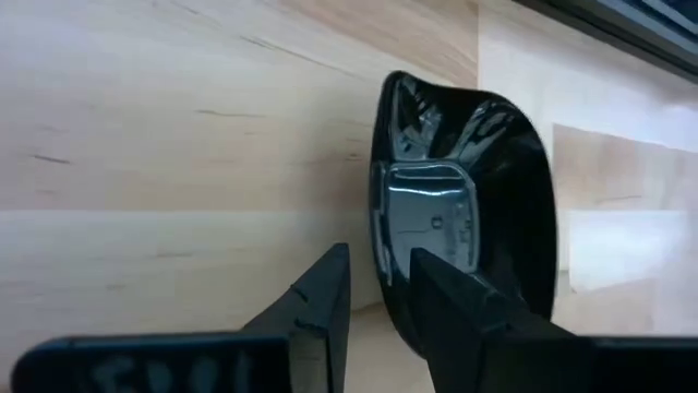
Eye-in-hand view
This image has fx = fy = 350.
- how far till the fingertips are even with the glossy rounded plate seen at 464,218
Answer in a sentence.
- The remaining forward travel before the fingers are even with the glossy rounded plate seen at 464,218 is 16 mm.
- Tell me whether the glossy rounded plate seen at 464,218 sits left of the fingers. True or false?
- False.
